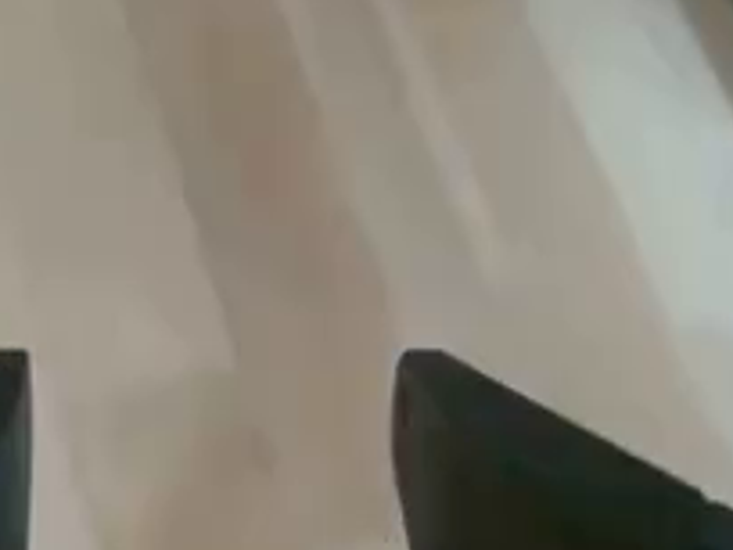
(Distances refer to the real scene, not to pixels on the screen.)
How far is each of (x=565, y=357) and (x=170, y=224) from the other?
117mm

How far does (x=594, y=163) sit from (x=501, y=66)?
40 mm

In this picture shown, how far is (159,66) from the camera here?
0.972 ft

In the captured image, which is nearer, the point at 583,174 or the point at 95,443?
the point at 95,443

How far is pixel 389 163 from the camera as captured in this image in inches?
12.83

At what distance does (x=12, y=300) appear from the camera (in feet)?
0.833

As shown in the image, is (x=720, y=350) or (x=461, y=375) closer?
(x=461, y=375)

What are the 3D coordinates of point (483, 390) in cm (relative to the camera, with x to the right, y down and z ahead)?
(0.9, 0.9, 10.0)

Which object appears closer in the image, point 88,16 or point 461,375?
point 461,375

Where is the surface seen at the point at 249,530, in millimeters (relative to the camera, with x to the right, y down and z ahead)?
(-27, 57, 267)

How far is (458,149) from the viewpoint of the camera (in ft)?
1.118

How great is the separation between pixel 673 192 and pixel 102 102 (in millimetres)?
184

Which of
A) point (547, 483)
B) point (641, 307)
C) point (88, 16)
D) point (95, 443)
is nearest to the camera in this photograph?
point (547, 483)

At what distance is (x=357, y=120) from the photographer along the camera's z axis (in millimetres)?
325

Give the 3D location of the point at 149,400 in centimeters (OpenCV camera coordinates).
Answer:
(-4.9, 2.9, 26.4)

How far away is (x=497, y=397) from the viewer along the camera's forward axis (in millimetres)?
98

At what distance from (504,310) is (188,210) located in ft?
0.307

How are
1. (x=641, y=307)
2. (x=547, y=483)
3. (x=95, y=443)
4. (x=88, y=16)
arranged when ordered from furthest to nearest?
(x=641, y=307), (x=88, y=16), (x=95, y=443), (x=547, y=483)

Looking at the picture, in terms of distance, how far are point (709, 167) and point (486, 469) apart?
0.316 m

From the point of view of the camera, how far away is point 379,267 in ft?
1.022

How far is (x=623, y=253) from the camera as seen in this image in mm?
360

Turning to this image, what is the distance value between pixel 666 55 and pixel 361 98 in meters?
0.124

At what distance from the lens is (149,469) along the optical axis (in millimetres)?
259
